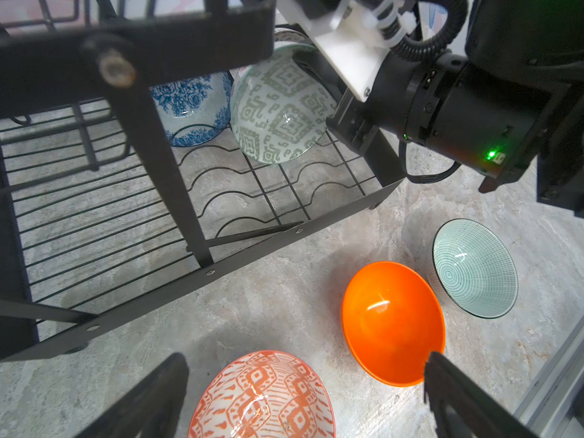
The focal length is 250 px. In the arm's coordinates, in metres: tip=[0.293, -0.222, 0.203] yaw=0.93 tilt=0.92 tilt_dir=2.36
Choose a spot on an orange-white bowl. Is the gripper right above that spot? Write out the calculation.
Orange-white bowl: at (261, 398)
Spot straight below the gripper: (275, 356)
Gap right in the picture ≈ -0.008 m
Gap up in the picture ≈ -0.036 m
Picture right, in the arm's axes = (cos(yaw), sin(yaw)) = (cos(0.93), sin(0.93)) = (0.598, 0.802)
Picture up, in the arm's axes = (-sin(yaw), cos(yaw)) = (-0.802, 0.598)
Move = gap right × picture right + gap up × picture up = -0.008 × (0.598, 0.802) + (-0.036) × (-0.802, 0.598) = (0.024, -0.028) m
Goal = tip + move = (0.293, -0.222) + (0.024, -0.028) = (0.317, -0.250) m
Distance to move = √(0.024² + (-0.028)²) = 0.037 m
Lined up (within 0.02 m)? 0.037 ≥ 0.02, so no
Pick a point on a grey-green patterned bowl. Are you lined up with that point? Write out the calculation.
Grey-green patterned bowl: at (280, 110)
Spot straight below the gripper: (275, 356)
Gap right in the picture ≈ -0.008 m (measured parallel to the ground, though from here the point appears right of the landing spot)
Gap up in the picture ≈ 0.236 m
Picture right, in the arm's axes = (cos(yaw), sin(yaw)) = (cos(0.93), sin(0.93)) = (0.598, 0.802)
Picture up, in the arm's axes = (-sin(yaw), cos(yaw)) = (-0.802, 0.598)
Move = gap right × picture right + gap up × picture up = -0.008 × (0.598, 0.802) + 0.236 × (-0.802, 0.598) = (-0.194, 0.135) m
Goal = tip + move = (0.293, -0.222) + (-0.194, 0.135) = (0.099, -0.087) m
Distance to move = √((-0.194)² + 0.135²) = 0.236 m
Lined up (within 0.02 m)? 0.236 ≥ 0.02, so no
